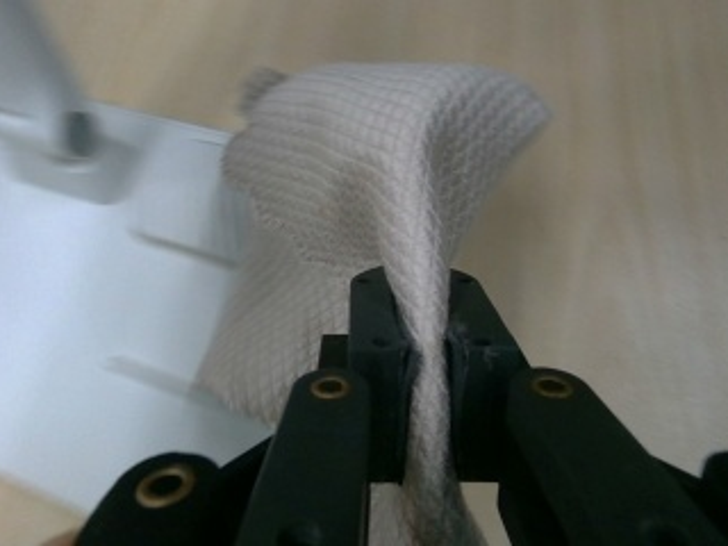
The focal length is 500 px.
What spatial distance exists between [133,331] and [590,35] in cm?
19.6

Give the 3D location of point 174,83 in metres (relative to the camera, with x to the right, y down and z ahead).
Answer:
(-0.079, -0.079, 0.206)

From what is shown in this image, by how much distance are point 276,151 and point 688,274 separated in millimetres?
128

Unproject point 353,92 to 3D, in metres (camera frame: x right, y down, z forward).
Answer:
(-0.002, -0.036, 0.099)

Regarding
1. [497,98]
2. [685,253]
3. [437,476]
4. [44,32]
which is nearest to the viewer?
[437,476]

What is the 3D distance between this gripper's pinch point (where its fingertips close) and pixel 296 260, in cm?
3.4

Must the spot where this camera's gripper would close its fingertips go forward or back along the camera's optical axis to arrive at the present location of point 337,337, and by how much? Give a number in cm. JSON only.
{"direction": "back", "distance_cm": 2.6}

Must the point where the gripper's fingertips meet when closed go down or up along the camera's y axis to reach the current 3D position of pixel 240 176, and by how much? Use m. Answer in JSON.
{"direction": "up", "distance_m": 0.033}

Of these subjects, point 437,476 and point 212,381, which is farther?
point 212,381

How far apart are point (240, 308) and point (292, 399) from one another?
0.08 meters

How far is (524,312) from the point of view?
15.1cm

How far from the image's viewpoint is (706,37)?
18.3 centimetres

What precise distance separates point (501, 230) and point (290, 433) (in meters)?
0.12

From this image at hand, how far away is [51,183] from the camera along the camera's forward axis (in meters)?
0.17

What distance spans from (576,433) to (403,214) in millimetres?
47

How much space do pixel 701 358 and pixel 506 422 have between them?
4.16 inches

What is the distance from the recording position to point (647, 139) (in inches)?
6.66

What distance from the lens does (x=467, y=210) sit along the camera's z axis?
0.10 meters

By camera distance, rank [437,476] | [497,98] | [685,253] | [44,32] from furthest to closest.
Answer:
1. [685,253]
2. [44,32]
3. [497,98]
4. [437,476]

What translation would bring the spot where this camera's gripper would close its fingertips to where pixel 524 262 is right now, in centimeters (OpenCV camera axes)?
(4.0, -1.1, 4.4)

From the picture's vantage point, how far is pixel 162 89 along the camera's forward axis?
8.10 inches

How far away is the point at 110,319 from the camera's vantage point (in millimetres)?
153

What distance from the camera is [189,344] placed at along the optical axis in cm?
14.6

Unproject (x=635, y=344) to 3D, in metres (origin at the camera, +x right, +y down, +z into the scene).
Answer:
(0.080, 0.021, 0.144)

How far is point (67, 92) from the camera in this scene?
0.453 ft

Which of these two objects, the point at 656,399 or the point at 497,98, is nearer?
the point at 497,98
